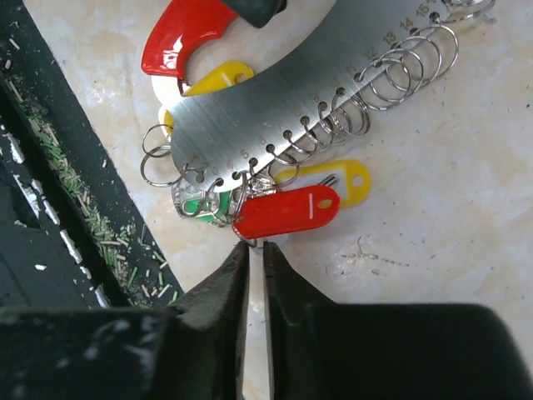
Counting sideways only, which of the yellow key @ column 352, row 187 or the red key @ column 189, row 22 sits farther from the left side of the frame? Answer: The yellow key
Suppose each object is pasted where the other one was. Is the yellow key @ column 352, row 187 now to the right or left of the red key @ column 189, row 22? Answer: Left
